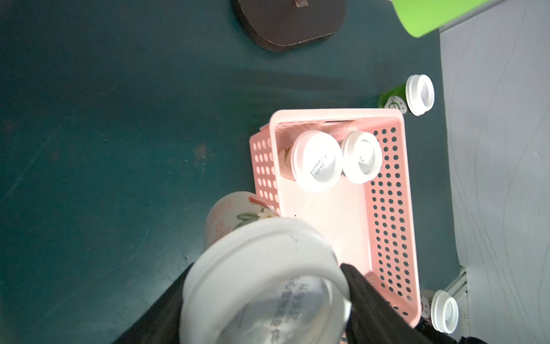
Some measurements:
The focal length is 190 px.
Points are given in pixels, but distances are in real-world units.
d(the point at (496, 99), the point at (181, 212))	31.6 inches
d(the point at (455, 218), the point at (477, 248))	4.0 inches
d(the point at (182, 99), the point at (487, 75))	30.5 inches
